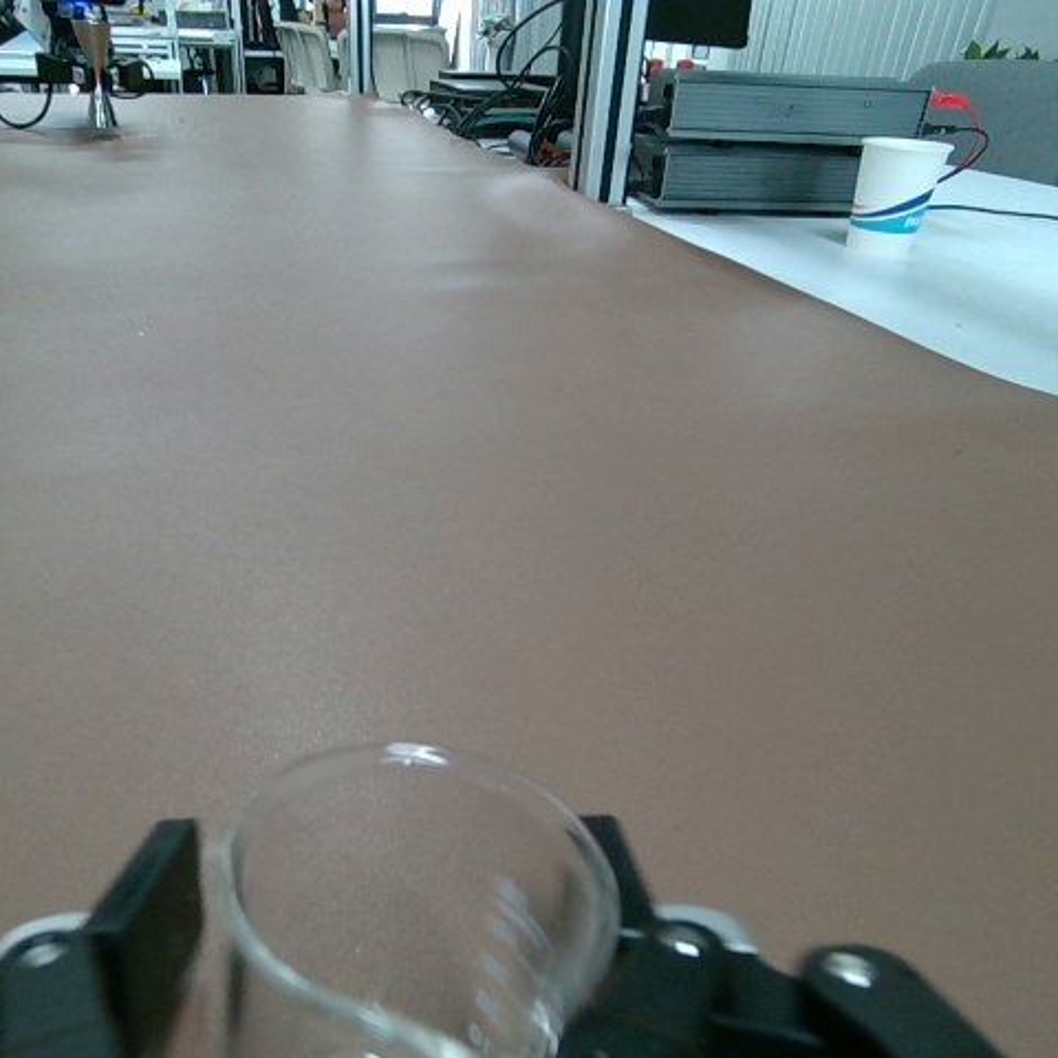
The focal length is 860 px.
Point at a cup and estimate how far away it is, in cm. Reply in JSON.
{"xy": [898, 170], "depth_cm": 68.7}
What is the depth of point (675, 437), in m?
0.360
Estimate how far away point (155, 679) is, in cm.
22.2
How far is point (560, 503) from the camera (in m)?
0.308
